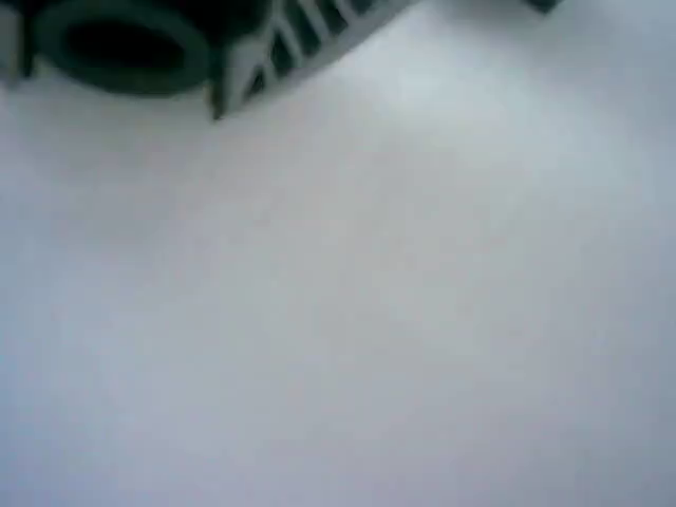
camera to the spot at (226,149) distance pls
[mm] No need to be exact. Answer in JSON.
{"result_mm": 124}
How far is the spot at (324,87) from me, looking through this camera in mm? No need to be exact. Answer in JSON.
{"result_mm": 119}
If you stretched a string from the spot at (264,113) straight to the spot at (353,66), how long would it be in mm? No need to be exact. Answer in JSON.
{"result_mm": 25}
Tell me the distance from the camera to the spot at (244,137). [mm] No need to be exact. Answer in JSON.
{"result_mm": 123}
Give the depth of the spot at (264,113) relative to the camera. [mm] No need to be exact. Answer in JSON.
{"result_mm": 121}
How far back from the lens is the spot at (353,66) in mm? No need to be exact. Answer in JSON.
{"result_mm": 118}
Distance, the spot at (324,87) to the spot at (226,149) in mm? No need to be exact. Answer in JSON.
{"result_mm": 30}
